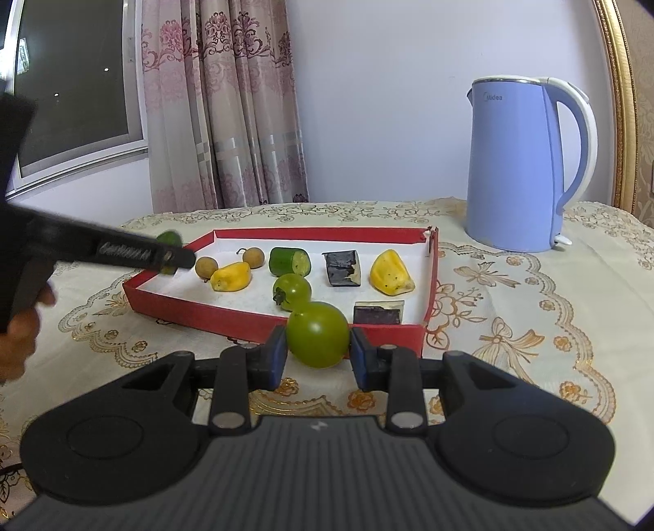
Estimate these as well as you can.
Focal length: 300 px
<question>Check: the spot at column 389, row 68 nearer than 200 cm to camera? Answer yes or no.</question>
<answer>Yes.</answer>
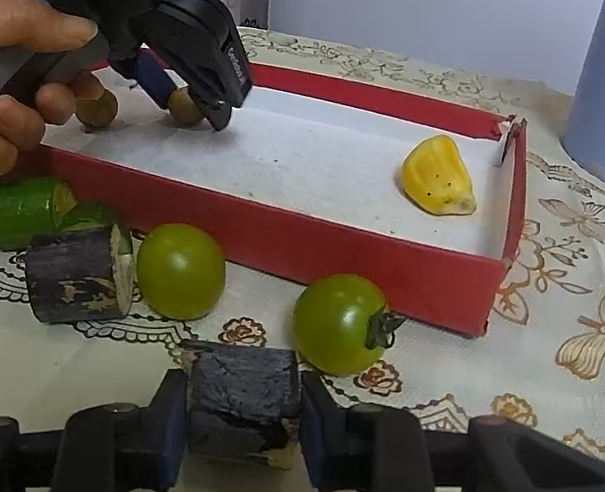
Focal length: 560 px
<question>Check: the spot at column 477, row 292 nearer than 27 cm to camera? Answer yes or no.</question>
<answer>Yes.</answer>
